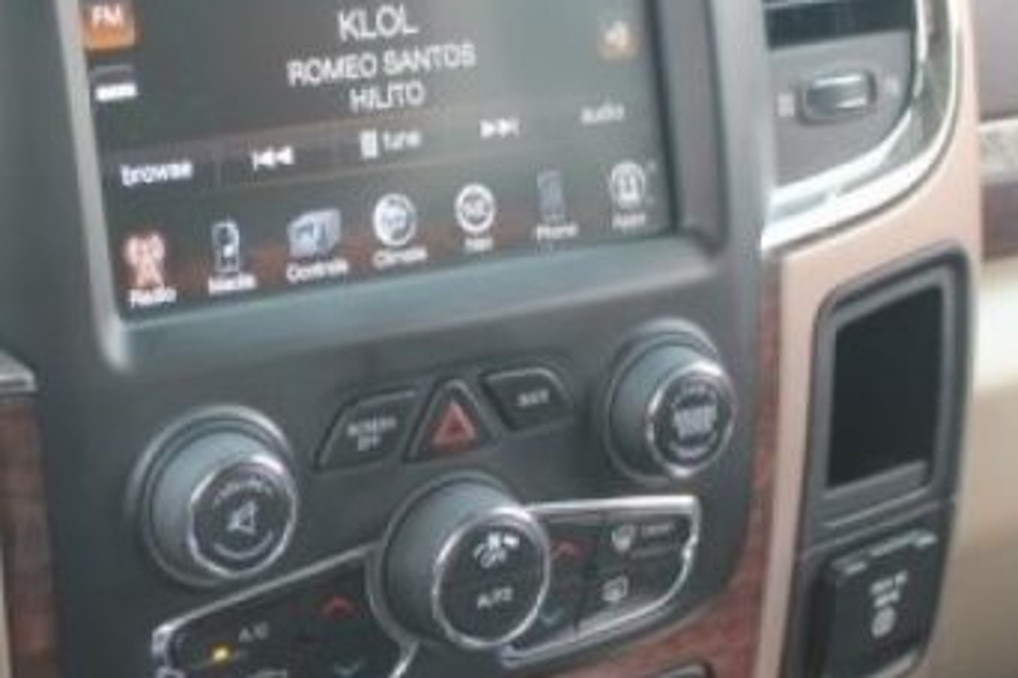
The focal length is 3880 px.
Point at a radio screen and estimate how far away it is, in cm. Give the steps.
Pixel: (356, 22)
Edge pixels: (82, 22), (643, 22)
Apparent span = 643 − 82 = 561 px
Real span ≈ 16.3 cm
Depth = focal length × real span ÷ apparent span = 3880 × 16.3 ÷ 561 = 112.7 cm
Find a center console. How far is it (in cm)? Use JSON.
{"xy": [165, 264], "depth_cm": 109.6}
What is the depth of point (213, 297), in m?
1.10
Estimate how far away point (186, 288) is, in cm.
110.0
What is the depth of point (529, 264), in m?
1.15
